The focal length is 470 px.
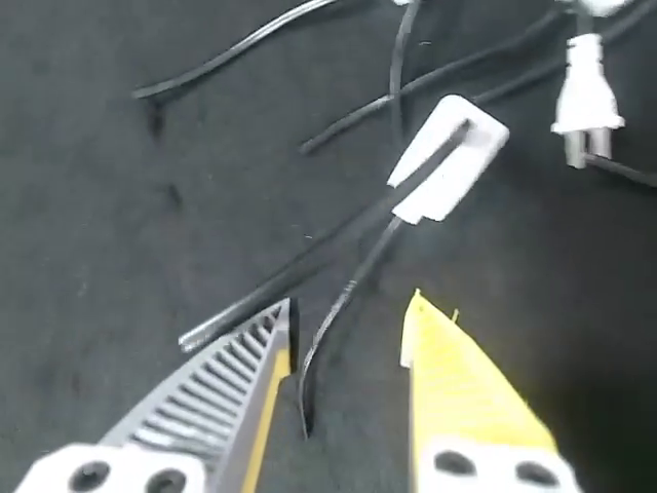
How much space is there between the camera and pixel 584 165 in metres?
0.215

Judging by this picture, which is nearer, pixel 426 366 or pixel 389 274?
pixel 426 366

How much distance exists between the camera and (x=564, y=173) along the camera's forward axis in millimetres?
217

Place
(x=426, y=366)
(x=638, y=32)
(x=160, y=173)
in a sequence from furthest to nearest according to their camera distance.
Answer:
(x=160, y=173)
(x=638, y=32)
(x=426, y=366)

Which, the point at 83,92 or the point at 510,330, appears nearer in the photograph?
the point at 510,330

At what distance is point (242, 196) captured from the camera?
0.247 metres

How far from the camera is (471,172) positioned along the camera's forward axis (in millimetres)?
205

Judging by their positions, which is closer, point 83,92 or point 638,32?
point 638,32

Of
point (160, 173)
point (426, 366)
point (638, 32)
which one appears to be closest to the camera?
point (426, 366)

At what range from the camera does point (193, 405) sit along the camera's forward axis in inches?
3.55

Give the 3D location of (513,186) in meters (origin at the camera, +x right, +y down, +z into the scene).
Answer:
(0.093, -0.026, 0.222)

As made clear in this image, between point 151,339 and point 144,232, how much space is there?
2.36 inches

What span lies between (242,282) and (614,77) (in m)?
0.202

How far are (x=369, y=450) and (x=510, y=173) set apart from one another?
6.17 inches

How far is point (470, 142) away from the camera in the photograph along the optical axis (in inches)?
7.94

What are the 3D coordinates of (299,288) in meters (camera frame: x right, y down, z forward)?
(-0.010, 0.025, 0.245)

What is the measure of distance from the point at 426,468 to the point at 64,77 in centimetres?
27.6

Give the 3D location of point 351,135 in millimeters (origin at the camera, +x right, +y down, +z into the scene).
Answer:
(17, -53, 234)

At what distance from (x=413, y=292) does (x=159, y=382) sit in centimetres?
15.0

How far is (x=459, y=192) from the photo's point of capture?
0.685 feet

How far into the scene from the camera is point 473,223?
0.742ft

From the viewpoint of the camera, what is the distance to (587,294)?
21.9cm

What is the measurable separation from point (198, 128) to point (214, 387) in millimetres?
183
